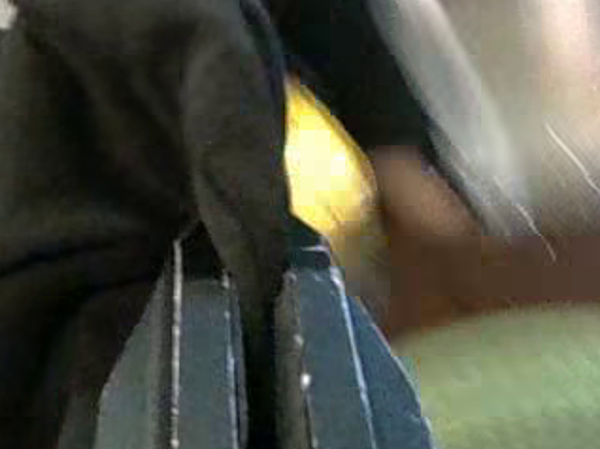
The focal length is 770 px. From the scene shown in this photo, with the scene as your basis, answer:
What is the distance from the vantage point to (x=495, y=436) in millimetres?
343

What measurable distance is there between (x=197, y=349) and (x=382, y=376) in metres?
0.017

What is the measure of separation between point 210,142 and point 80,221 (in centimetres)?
3.6

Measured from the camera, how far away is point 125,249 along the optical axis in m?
0.107

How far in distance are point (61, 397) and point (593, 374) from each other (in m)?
0.287

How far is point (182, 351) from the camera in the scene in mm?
71

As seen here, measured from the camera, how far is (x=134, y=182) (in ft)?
0.354

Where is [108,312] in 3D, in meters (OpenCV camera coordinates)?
(-0.027, 0.012, 0.108)

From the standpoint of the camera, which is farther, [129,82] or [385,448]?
[129,82]

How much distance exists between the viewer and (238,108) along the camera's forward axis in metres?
0.082

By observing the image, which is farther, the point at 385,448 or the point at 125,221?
the point at 125,221

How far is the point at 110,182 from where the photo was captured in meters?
0.110

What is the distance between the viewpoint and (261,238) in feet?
0.259

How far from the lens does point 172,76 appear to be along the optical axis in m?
0.094

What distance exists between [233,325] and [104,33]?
0.046 m

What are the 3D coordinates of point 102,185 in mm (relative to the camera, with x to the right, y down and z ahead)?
(-29, -6, 110)

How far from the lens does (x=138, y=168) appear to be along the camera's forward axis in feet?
0.351

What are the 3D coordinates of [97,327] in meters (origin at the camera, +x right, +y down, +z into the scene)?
(-0.029, 0.014, 0.108)
